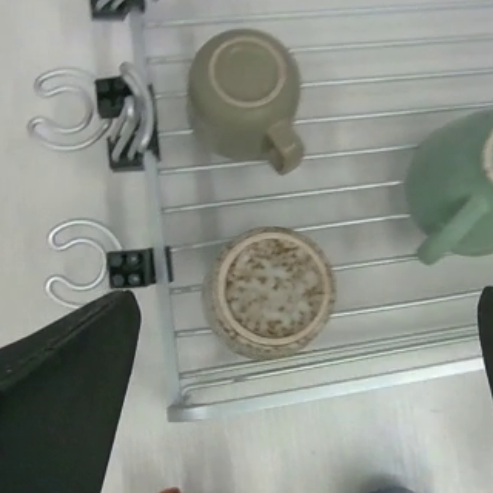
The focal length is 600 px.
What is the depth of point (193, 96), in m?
0.320
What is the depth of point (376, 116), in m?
0.426
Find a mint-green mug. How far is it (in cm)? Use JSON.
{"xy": [482, 179], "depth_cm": 31.8}
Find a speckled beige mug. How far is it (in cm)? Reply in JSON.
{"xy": [271, 293], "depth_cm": 30.9}
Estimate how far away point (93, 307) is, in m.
0.130
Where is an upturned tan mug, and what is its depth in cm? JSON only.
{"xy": [244, 91], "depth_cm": 31.3}
